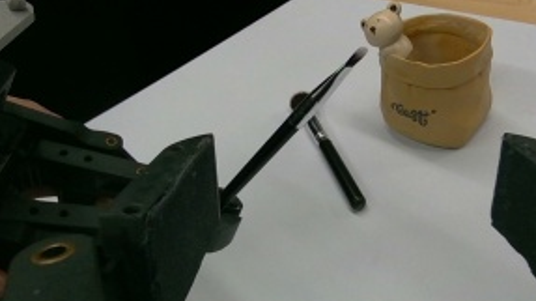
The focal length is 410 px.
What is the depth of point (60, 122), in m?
0.18
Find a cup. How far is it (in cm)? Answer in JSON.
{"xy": [434, 79], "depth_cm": 26.7}
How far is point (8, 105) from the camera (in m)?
0.17
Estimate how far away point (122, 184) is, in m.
0.18
